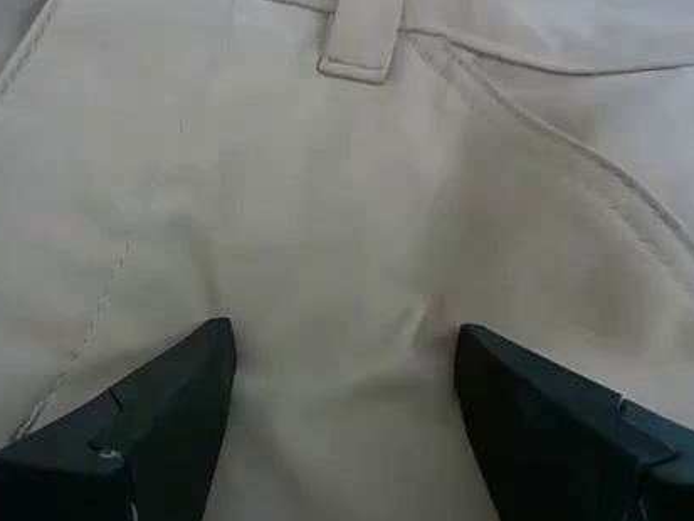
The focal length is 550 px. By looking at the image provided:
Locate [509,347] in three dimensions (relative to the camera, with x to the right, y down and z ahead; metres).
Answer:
(0.026, 0.014, 0.094)

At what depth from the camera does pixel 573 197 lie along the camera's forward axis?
5.38 inches

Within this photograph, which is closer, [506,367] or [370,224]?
[506,367]

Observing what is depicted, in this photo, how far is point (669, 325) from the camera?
0.128 m

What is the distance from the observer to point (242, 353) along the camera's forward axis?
110 mm

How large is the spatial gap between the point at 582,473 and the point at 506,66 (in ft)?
0.377

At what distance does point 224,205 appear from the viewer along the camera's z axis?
0.119 meters

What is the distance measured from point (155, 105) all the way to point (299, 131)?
0.035 m

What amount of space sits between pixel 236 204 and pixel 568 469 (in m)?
0.081

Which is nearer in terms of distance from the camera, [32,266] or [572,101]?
[32,266]

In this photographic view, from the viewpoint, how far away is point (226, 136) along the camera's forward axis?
0.126 m

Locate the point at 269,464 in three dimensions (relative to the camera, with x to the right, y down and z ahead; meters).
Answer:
(-0.015, 0.039, 0.104)

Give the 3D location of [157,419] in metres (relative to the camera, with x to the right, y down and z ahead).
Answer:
(-0.023, 0.019, 0.064)

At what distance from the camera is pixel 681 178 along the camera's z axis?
14.3cm

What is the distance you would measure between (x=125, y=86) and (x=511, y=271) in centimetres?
10.1

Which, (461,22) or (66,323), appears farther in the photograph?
(461,22)

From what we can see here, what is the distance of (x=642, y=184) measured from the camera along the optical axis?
139 mm

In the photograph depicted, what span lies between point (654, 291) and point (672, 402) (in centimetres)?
2.4

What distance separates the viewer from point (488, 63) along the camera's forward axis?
0.152m

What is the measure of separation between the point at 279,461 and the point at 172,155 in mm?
71

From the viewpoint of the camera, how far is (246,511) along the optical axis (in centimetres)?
10.1
